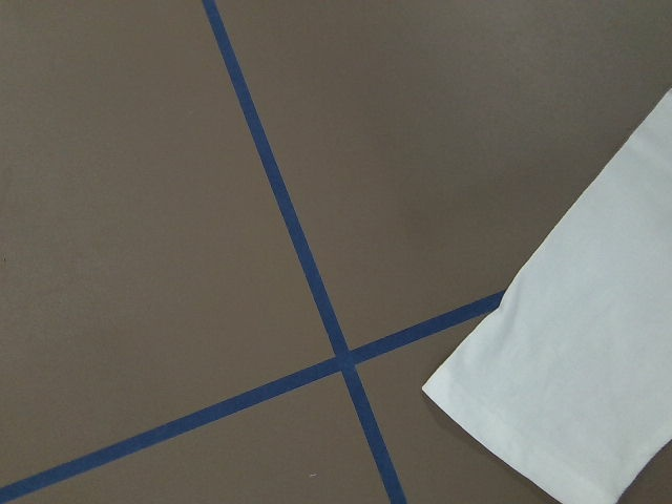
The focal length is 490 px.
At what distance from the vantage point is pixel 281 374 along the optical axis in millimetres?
325

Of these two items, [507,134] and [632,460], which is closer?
[632,460]

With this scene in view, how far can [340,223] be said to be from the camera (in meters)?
0.348

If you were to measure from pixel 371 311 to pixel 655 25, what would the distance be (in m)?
0.312

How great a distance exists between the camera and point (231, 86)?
37.7cm

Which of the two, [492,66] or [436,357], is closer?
[436,357]

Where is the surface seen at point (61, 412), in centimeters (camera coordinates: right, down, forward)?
(-18.4, 10.5, 32.5)

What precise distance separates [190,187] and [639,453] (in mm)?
347

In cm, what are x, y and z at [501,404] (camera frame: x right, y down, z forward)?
(10.5, 9.6, 31.2)

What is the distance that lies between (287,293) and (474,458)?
0.527 feet

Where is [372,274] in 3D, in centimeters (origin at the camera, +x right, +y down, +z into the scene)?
(2.5, 1.4, 33.8)

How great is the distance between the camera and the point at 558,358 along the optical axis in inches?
12.50

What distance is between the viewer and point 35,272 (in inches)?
13.73

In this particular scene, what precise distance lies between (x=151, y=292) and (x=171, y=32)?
0.690ft

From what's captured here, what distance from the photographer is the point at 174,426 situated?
0.320 meters

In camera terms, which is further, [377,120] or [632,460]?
[377,120]

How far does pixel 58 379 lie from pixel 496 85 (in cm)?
37.6

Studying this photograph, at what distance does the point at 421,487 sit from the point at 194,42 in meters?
0.364

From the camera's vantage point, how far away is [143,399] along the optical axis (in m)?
0.325

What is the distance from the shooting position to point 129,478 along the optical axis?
0.314 meters

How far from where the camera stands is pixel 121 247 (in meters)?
0.350
